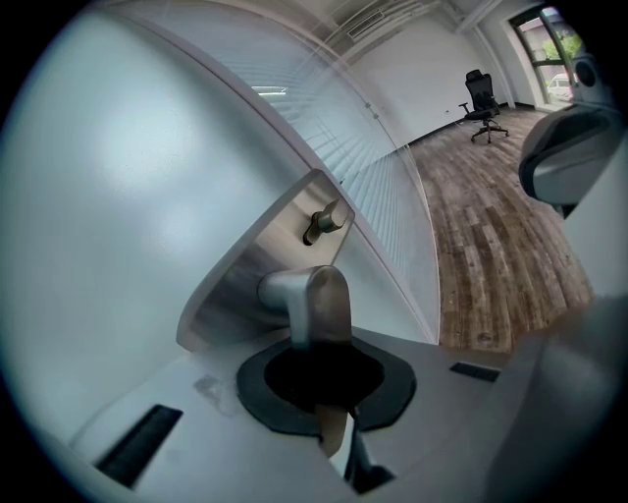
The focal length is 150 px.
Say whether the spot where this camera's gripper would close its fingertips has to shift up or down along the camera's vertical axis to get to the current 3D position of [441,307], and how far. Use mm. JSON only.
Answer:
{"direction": "down", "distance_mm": 295}

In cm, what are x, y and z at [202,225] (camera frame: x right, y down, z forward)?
(-9.8, -2.2, 10.9)

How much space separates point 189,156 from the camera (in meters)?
0.103

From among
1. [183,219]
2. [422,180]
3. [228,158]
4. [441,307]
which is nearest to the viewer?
[183,219]

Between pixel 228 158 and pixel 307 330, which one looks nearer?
pixel 307 330

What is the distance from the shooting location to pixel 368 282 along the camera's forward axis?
0.805ft

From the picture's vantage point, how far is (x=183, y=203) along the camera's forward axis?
0.323 feet

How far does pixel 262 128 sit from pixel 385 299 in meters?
0.337

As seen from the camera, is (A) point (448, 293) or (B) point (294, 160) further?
(A) point (448, 293)

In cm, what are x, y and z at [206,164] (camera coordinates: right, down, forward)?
(-10.9, -8.6, 11.5)

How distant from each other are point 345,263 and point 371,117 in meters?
1.062

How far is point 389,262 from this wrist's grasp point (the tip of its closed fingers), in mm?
209

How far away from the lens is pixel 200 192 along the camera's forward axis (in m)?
0.110

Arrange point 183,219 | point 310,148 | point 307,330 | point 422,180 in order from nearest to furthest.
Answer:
point 307,330, point 183,219, point 310,148, point 422,180

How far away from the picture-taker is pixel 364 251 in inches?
8.79

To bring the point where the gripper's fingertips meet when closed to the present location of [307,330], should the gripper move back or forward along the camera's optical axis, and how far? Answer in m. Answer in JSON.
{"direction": "back", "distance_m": 0.041}

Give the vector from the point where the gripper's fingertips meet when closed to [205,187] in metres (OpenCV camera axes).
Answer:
(-0.112, -0.113, 0.004)

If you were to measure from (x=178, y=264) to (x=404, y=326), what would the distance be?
17.39 inches

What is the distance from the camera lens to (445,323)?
64.4 cm

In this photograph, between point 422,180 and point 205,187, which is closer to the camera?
point 205,187

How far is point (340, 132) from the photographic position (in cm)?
32.0

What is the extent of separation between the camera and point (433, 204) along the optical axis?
4.413 ft

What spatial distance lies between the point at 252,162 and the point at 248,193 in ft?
0.137

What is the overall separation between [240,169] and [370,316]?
0.977ft

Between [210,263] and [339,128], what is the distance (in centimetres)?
42.1

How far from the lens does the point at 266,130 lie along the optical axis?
0.458ft

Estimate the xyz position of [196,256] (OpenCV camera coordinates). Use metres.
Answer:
(-0.097, 0.005, 0.102)
